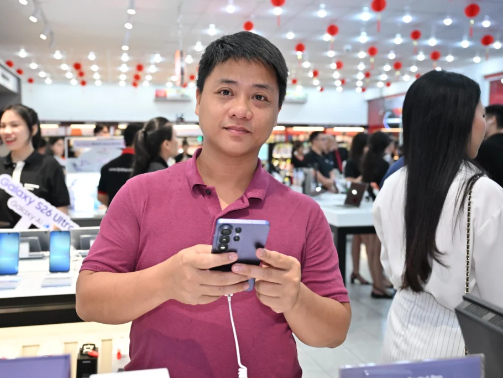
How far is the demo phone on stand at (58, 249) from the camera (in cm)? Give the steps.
Opposite edges: (59, 230), (59, 272)
Physical span across the line of sight ≈ 16.8 cm
Apparent span = 272 − 230 = 42 px
Focal length ≈ 500 px
Depth = focal length × physical span ÷ apparent span = 500 × 16.8 ÷ 42 = 200.0 cm
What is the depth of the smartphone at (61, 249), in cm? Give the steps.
Opposite edges: (59, 230), (59, 272)
Physical span across the line of sight ≈ 16.8 cm
Apparent span = 272 − 230 = 42 px
Depth = focal length × physical span ÷ apparent span = 500 × 16.8 ÷ 42 = 200.0 cm
